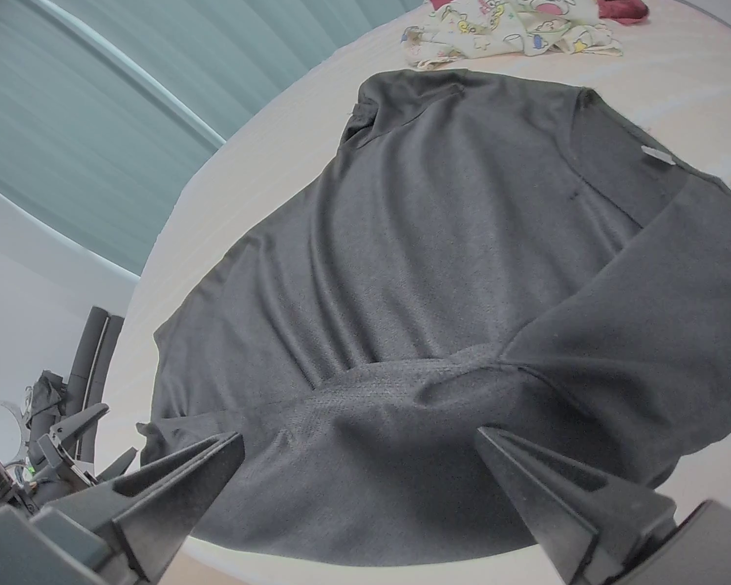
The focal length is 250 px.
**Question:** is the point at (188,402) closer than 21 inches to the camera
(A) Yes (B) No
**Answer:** A

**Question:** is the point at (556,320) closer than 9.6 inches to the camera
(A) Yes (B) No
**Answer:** A

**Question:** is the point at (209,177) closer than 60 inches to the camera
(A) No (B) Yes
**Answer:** B

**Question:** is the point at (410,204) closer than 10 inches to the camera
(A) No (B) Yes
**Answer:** B

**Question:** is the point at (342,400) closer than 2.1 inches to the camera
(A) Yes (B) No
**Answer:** B

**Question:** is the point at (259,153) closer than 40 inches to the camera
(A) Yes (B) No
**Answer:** A

